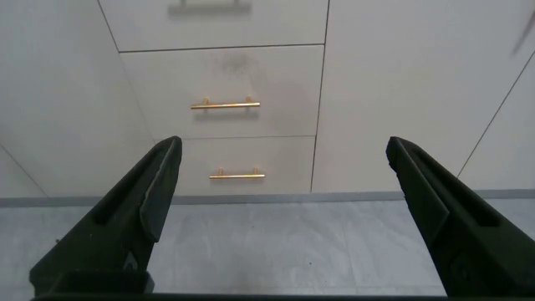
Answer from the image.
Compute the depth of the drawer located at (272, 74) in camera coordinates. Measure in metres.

The distance between the lens and the drawer located at (272, 74) is 0.579 m.

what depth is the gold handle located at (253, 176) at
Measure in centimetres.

The estimated depth of the gold handle located at (253, 176) from the camera is 77.3 cm.

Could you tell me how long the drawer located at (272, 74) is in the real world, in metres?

In real life, the drawer located at (272, 74) is about 0.407 m long.

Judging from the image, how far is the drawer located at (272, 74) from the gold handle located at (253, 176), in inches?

The Euclidean distance from the drawer located at (272, 74) to the gold handle located at (253, 176) measures 12.1 in.

